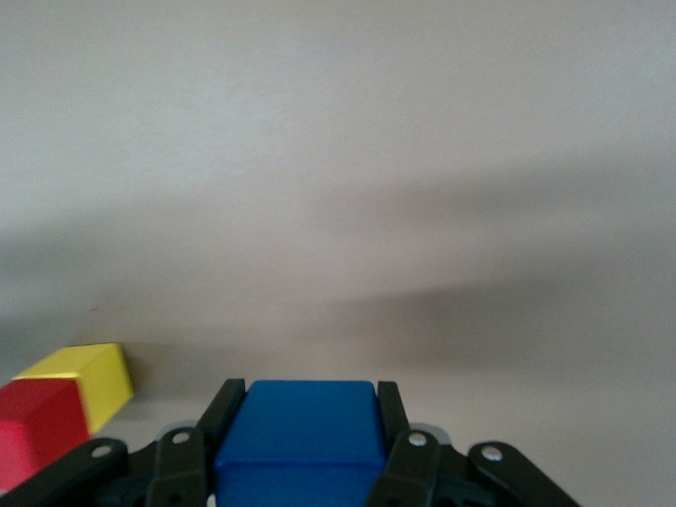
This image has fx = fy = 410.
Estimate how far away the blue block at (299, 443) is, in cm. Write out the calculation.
True size: about 4.9 cm
Endpoints: (221, 443), (385, 443)
Apparent size = 385 - 221 = 164 px
Depth = focal length * true size / apparent size = 410 * 4.9 / 164 = 12.3 cm
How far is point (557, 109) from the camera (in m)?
0.258
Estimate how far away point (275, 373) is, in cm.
32.3
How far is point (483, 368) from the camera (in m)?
0.307
